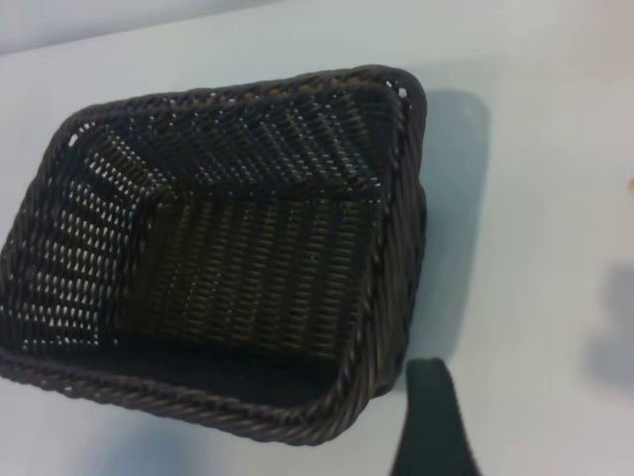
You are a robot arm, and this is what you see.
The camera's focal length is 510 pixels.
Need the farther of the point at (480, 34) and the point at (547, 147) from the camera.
the point at (480, 34)
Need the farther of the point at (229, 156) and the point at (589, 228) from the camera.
the point at (229, 156)
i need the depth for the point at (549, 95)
14.0 in
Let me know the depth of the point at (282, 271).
14.0 in
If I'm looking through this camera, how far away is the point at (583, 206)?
12.3 in
